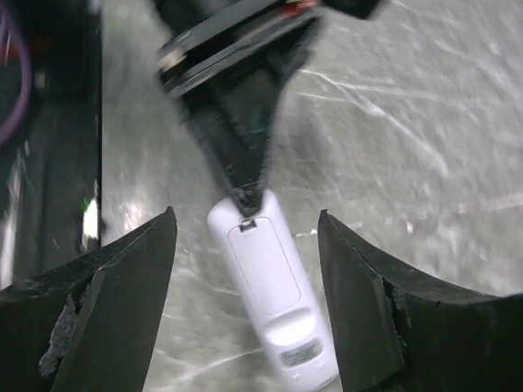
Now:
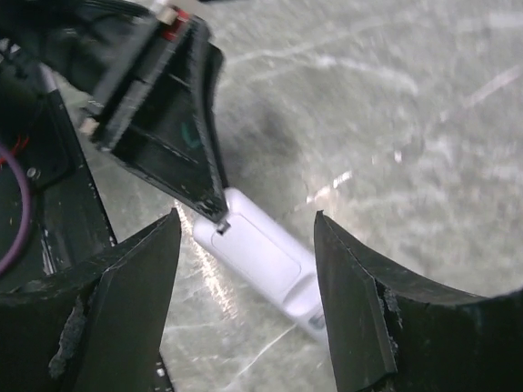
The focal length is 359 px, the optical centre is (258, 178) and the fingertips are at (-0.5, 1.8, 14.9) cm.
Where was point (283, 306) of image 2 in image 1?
[263, 328]
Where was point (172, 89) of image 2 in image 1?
[257, 68]
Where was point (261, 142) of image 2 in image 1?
[288, 156]
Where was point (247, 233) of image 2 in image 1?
[267, 240]
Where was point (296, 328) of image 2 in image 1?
[257, 354]
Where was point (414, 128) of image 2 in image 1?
[432, 207]
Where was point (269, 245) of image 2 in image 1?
[282, 260]
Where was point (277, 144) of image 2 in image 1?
[303, 165]
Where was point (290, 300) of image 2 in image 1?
[275, 326]
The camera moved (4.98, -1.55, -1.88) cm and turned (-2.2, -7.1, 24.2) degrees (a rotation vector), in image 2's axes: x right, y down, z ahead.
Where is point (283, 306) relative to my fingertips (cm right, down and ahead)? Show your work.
In image 1: (263, 328)
Lens distortion: small
Without the rotation = (263, 328) rotated by (2.2, 7.1, -24.2) degrees = (365, 291)
Shift in x = 365 - 283 = 82 px
Pixels from centre = 365 - 258 = 107 px
Depth = (focal length * move right - pixels from centre * move ahead) / shift = (359 * 4.98 - 107 * (-1.88)) / 82 = (1787.82 - (-201.16)) / 82 = 1988.98 / 82 = 24.3 cm
Right of the camera = (x - centre x) * depth / focal length = (283 - 258) * 24.3 / 359 = 1.7 cm
Down from the camera = (y - centre y) * depth / focal length = (306 - 178) * 24.3 / 359 = 8.7 cm
From the fingertips = (right, down, depth) - fingertips = (1.7, 8.7, 24.3) - (-0.5, 1.8, 14.9) = (2.2, 6.9, 9.4) cm
Would the fingertips close on that exact spot? no
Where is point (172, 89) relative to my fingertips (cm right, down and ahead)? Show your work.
In image 1: (257, 68)
Lens distortion: small
Without the rotation = (257, 68) rotated by (2.2, 7.1, -24.2) degrees = (252, 54)
Shift in x = 252 - 172 = 80 px
Pixels from centre = 252 - 258 = -6 px
Depth = (focal length * move right - pixels from centre * move ahead) / shift = (359 * 4.98 - (-6) * (-1.88)) / 80 = (1787.82 - 11.28) / 80 = 1776.54 / 80 = 22.2 cm
Right of the camera = (x - centre x) * depth / focal length = (172 - 258) * 22.2 / 359 = -5.3 cm
Down from the camera = (y - centre y) * depth / focal length = (89 - 178) * 22.2 / 359 = -5.5 cm
From the fingertips = (right, down, depth) - fingertips = (-5.3, -5.5, 22.2) - (-0.5, 1.8, 14.9) = (-4.8, -7.3, 7.3) cm
Would the fingertips close on that exact spot? no
